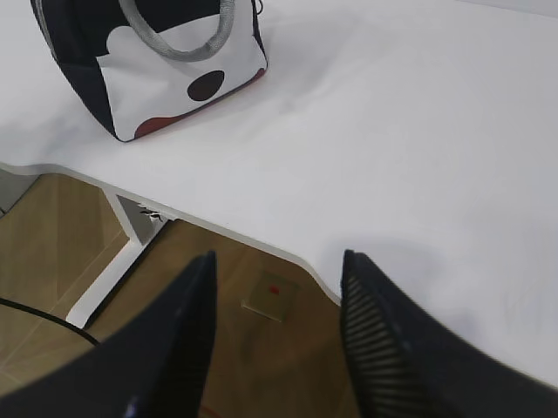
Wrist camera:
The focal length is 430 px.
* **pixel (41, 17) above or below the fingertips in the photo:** above
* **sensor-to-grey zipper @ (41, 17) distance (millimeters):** 436
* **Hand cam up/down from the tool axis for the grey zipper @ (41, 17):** up
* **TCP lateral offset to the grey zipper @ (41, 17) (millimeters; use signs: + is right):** -230
